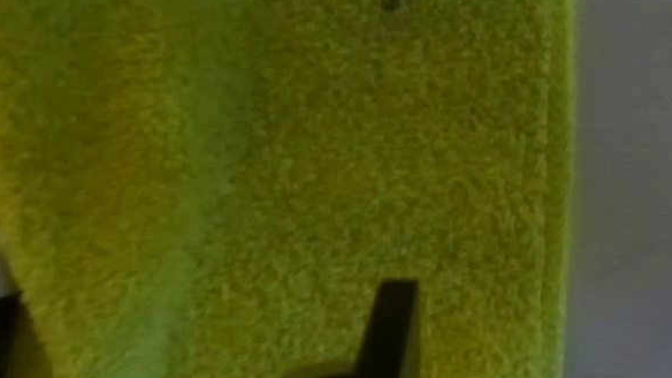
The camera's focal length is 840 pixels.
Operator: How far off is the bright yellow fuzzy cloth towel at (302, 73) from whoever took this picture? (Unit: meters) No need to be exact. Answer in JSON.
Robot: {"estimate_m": 0.18}
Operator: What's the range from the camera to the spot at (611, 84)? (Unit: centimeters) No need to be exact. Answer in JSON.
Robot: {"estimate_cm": 16}
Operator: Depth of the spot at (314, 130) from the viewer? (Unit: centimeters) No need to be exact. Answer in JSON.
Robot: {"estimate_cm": 18}
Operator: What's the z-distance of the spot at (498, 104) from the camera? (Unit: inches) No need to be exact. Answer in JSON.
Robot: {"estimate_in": 7}
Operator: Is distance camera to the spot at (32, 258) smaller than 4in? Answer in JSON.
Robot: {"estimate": false}
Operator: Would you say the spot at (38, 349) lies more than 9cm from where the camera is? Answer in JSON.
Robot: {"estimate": true}
